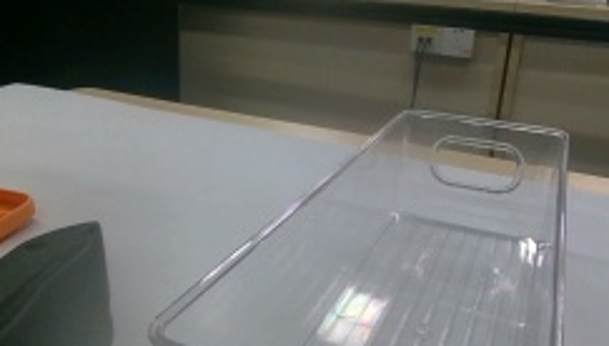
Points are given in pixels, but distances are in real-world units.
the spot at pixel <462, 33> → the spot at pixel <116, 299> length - 1.36 m
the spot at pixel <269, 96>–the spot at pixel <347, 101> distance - 0.27 m
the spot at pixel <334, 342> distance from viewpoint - 0.24 m
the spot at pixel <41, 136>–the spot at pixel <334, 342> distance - 0.39 m
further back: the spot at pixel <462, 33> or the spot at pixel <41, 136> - the spot at pixel <462, 33>
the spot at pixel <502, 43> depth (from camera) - 1.44 m
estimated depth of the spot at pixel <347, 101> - 1.67 m
